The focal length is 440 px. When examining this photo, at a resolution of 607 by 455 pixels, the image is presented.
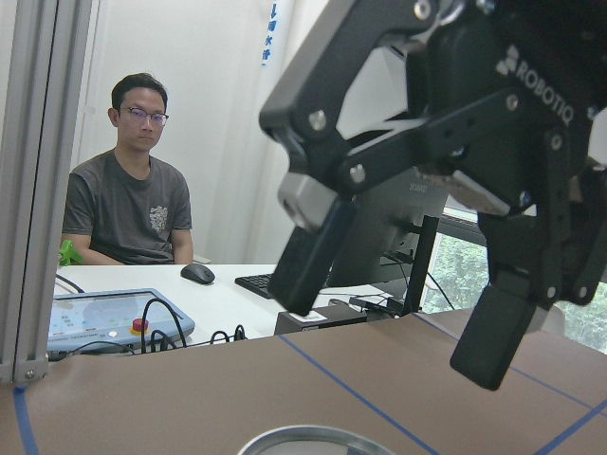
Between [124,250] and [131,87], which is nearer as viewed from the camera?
[131,87]

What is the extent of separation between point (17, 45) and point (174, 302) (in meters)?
0.743

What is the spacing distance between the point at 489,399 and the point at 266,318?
56.1 centimetres

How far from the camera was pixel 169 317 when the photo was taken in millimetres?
933

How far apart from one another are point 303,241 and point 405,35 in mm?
70

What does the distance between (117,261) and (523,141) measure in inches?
60.90

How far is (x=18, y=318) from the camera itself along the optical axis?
483mm

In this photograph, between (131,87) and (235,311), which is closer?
(235,311)

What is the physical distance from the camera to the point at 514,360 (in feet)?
2.931

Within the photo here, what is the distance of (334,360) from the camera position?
726mm

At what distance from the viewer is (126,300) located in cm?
97.1

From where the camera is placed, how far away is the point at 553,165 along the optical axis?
0.155 metres

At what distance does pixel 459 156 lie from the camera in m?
0.142

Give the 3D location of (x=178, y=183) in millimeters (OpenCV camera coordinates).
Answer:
(-492, -181, 1736)

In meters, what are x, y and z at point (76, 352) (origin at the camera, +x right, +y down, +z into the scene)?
(-0.383, 0.207, 0.741)

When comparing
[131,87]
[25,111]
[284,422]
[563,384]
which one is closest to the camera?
[25,111]

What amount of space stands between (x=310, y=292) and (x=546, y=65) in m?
0.110

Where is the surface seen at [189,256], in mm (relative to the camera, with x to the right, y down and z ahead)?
(-454, 107, 1746)

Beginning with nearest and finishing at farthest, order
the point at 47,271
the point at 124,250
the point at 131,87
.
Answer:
1. the point at 47,271
2. the point at 131,87
3. the point at 124,250

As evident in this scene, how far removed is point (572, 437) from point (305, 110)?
2.416 ft

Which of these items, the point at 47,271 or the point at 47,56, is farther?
the point at 47,271

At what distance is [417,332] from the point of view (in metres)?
0.941

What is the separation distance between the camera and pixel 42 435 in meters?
0.427
